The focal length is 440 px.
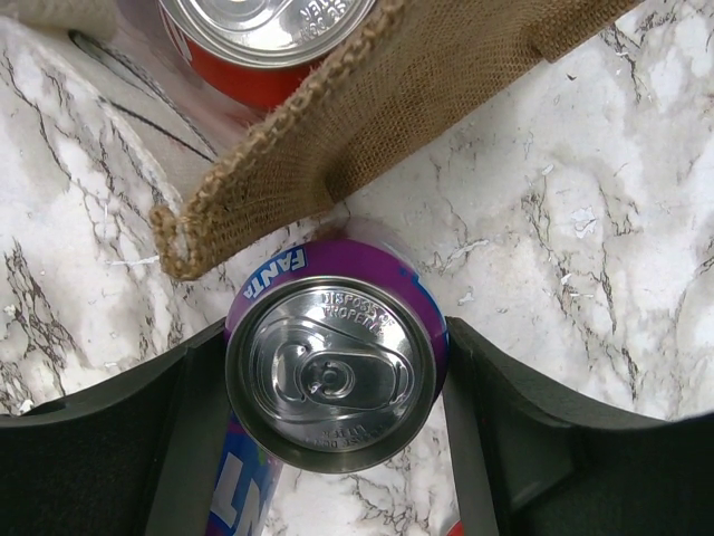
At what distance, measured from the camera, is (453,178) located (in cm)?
21.2

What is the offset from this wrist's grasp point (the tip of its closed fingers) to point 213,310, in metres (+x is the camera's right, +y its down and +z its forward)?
(-0.070, 0.001, 0.079)

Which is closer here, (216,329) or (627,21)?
(216,329)

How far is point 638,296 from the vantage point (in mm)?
221

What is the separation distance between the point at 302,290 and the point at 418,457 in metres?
0.172

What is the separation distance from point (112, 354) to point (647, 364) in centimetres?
28.6

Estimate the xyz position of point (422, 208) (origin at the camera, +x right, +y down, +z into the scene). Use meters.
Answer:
(0.030, -0.032, 0.215)

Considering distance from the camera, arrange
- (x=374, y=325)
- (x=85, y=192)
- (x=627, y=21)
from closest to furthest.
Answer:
1. (x=374, y=325)
2. (x=627, y=21)
3. (x=85, y=192)

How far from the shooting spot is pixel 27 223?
22.2cm

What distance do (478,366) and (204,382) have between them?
6.1cm

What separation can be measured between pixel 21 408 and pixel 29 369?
25mm

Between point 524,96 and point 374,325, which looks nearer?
point 374,325

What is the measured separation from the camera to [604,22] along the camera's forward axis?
0.140 meters

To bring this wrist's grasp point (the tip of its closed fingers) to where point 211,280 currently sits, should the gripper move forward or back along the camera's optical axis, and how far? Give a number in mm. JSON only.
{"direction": "forward", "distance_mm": 76}

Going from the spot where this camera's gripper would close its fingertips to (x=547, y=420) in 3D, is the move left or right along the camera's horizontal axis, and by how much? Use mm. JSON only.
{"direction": "right", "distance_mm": 34}

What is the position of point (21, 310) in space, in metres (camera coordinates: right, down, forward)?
(-0.182, 0.020, 0.232)

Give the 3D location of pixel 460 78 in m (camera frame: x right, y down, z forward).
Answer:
(0.041, -0.080, 0.179)

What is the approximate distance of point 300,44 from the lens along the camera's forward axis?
0.094 meters

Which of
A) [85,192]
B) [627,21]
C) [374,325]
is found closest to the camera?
[374,325]

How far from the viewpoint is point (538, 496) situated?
0.191ft

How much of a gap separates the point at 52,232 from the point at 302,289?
18.6cm

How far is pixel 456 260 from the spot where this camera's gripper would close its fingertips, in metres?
0.093

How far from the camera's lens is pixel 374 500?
248 mm

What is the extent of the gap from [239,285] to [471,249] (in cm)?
11.9

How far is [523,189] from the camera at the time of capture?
0.212 metres

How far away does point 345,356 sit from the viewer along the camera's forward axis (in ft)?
0.359

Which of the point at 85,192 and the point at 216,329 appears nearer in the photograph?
the point at 216,329
